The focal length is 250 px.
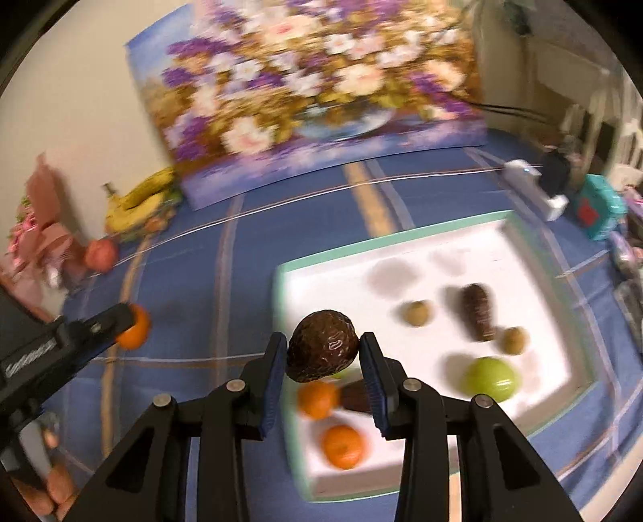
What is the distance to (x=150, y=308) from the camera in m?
0.306

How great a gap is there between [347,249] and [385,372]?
178mm

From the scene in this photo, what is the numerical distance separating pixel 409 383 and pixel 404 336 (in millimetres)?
144

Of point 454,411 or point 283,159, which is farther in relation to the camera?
point 283,159

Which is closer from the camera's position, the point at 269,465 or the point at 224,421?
the point at 224,421

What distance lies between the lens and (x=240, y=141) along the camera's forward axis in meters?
0.343

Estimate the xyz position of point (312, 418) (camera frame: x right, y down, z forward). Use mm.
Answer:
(-6, 113, 171)

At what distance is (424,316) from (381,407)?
0.148 metres

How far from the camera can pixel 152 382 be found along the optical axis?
0.238m

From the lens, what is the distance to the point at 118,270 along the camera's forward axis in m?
0.390

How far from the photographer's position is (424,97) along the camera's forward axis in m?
0.302

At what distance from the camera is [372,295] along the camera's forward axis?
0.796 feet

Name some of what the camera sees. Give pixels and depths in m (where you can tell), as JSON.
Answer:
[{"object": "tray", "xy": [399, 237], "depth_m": 0.248}, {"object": "dark brown avocado", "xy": [322, 343], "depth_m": 0.110}, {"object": "teal box", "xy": [598, 209]}, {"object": "green apple", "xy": [491, 379], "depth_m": 0.142}]

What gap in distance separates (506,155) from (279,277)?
0.471 meters

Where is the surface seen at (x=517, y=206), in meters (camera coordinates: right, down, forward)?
(0.288, -0.102, 0.264)

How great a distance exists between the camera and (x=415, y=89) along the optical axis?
294 millimetres

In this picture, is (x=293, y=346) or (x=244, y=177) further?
(x=244, y=177)

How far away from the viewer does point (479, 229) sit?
247 mm
